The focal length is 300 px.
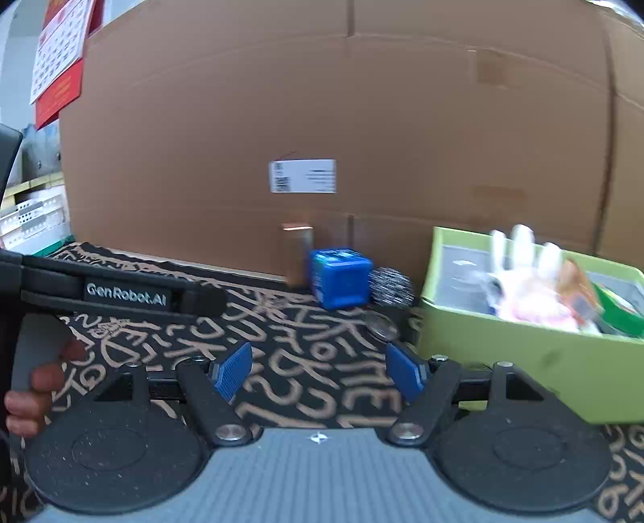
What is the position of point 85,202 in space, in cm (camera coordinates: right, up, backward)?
(-48.4, 14.5, -47.1)

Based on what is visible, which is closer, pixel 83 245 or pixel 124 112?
pixel 124 112

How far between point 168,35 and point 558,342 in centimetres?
56.0

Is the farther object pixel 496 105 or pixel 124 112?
pixel 124 112

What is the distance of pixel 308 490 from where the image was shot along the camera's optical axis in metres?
0.041

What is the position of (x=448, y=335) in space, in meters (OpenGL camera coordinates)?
(0.082, -0.039, -0.173)

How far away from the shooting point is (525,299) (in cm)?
19.4

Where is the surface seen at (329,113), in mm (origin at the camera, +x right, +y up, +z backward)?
(13, 179, -303)

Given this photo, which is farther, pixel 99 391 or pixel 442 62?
pixel 442 62

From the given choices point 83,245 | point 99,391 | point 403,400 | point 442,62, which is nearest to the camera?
point 99,391

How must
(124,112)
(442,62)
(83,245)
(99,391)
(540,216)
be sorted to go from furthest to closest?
(83,245)
(124,112)
(540,216)
(442,62)
(99,391)

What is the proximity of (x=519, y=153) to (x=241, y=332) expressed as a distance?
36.0 centimetres

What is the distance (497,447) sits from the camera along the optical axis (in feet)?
0.144

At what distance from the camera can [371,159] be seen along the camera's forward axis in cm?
31.5

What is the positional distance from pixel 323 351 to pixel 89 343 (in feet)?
0.826

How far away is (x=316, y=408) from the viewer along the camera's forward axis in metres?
0.203

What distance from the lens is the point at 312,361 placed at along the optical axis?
0.251 m

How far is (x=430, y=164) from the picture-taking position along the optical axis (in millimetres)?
299

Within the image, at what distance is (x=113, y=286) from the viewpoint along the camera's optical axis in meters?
0.106

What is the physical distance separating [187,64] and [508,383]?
0.464 meters

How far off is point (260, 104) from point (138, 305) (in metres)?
0.296

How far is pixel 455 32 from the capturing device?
22.0 cm

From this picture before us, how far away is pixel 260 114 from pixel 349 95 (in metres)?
0.110
